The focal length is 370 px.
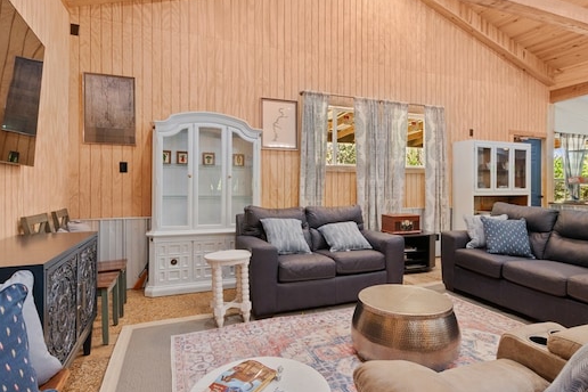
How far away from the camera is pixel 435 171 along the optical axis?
5341 millimetres

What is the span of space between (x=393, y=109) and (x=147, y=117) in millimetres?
3200

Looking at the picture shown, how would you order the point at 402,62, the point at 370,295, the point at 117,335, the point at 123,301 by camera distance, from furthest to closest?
the point at 402,62 → the point at 123,301 → the point at 117,335 → the point at 370,295

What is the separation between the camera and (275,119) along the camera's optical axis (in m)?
4.62

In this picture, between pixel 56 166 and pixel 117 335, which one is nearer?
pixel 117 335

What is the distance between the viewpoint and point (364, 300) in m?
2.38

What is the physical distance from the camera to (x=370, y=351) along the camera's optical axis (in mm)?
2228

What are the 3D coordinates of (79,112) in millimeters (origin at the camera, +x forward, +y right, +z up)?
(3983, -2244, 886)

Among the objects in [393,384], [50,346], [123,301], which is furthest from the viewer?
[123,301]

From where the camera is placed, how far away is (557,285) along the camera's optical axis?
2740mm

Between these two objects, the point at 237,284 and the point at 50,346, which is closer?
the point at 50,346

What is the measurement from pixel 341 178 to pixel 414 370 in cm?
398

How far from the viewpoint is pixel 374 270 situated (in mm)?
3539

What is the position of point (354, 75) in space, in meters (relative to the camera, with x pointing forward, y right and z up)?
(4.98, 0.85, 1.67)

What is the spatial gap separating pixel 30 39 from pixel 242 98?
2.31 m

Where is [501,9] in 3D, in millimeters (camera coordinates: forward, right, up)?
(3316, 1983, 1774)

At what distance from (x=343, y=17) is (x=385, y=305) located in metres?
4.07

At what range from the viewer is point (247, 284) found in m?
3.14

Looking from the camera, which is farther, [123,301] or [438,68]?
[438,68]

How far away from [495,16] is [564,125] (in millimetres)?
3226

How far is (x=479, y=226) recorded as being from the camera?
3.74m

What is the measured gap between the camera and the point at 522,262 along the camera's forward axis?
3.16 meters

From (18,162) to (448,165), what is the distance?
5.18m
